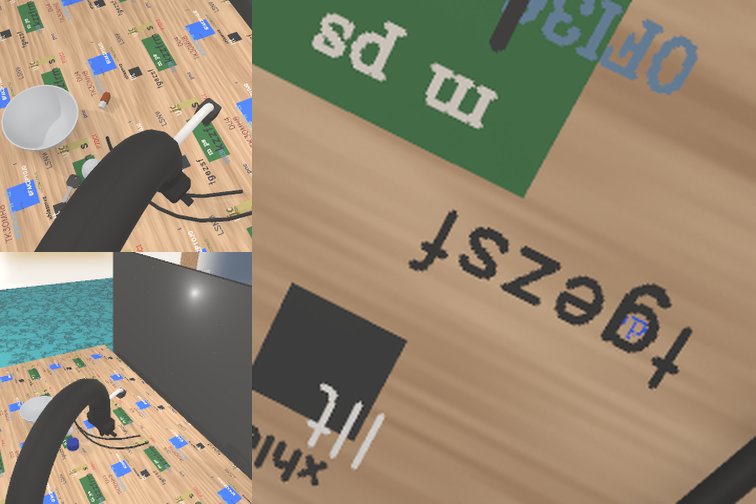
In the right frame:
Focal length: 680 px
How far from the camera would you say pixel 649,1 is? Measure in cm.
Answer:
13.8 centimeters
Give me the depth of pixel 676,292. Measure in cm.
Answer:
14.3 centimeters
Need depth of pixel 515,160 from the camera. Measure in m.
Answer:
0.137 meters
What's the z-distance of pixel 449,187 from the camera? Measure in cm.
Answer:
13.5 centimeters
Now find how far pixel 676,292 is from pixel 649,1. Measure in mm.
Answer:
52 millimeters
